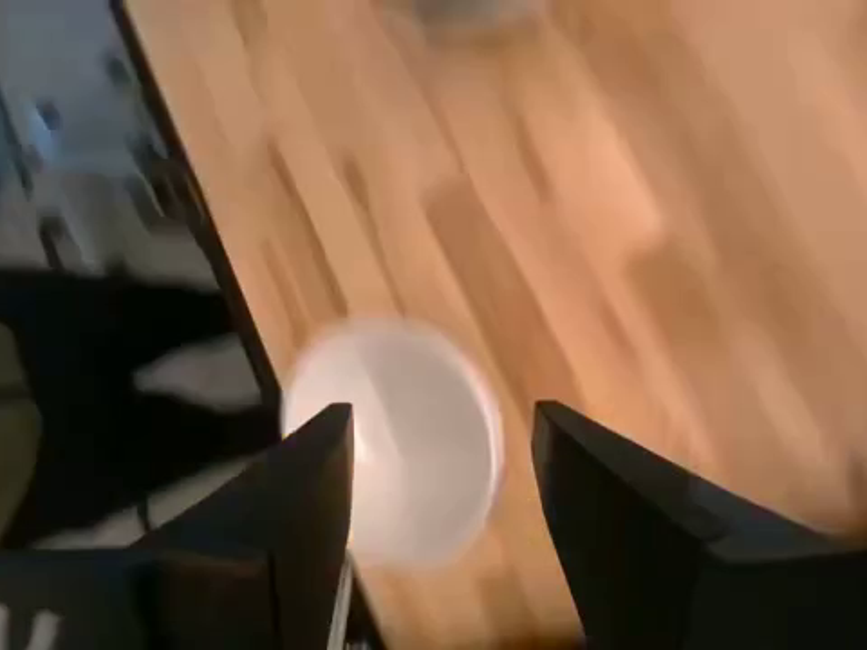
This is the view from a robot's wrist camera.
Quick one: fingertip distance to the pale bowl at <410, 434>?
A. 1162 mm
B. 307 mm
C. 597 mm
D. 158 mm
B.

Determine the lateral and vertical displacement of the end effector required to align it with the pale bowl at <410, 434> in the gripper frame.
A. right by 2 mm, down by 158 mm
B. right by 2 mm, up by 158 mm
A.

